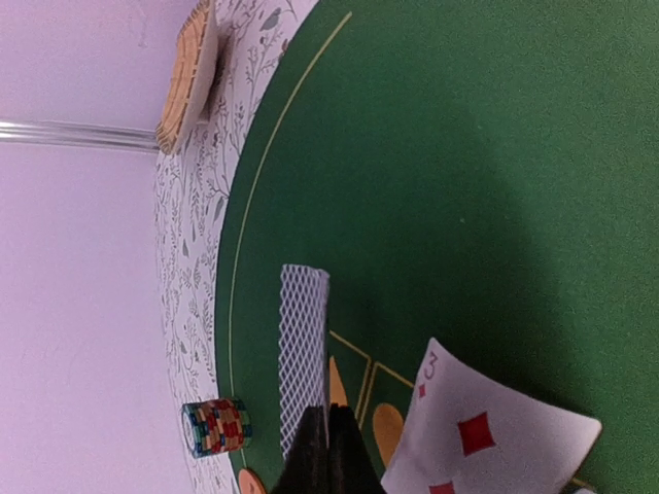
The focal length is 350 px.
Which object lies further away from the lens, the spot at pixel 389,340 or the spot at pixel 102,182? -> The spot at pixel 102,182 is the more distant one.
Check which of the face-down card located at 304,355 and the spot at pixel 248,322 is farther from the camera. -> That would be the spot at pixel 248,322.
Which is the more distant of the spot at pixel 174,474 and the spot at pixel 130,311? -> The farther one is the spot at pixel 130,311.
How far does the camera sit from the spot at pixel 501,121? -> Approximately 9 cm.
